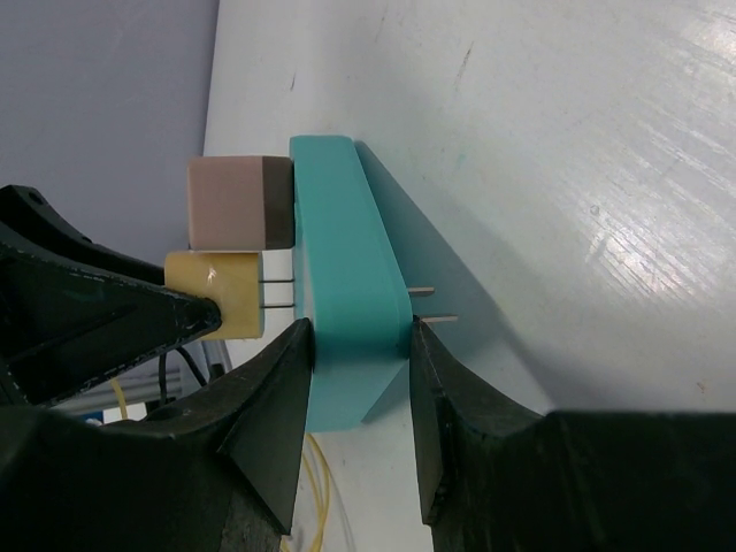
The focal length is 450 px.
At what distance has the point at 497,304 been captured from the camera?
0.503 feet

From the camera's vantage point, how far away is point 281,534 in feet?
0.330

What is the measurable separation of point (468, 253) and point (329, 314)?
0.200 feet

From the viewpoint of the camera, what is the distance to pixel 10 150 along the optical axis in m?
0.455

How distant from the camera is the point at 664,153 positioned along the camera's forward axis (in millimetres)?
105

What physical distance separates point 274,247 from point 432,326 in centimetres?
7.5

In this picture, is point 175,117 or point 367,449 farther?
point 175,117

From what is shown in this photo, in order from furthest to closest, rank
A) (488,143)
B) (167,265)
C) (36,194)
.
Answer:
(36,194)
(167,265)
(488,143)

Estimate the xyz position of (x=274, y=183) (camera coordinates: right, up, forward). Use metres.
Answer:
(-0.043, 0.038, 0.188)

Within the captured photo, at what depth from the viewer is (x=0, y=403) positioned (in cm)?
17.9

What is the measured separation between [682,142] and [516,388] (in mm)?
86

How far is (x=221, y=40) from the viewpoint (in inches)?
17.30

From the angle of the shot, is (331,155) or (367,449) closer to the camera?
(331,155)

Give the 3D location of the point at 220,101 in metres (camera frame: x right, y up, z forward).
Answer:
(-0.160, 0.175, 0.458)

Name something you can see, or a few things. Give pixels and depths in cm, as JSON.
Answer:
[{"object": "teal block", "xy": [346, 265], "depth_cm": 14.3}, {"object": "plug", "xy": [220, 294], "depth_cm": 20.8}]

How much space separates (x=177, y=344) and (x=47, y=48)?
38.3 centimetres

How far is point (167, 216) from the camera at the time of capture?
585 mm

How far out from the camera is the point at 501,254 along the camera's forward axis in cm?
15.0
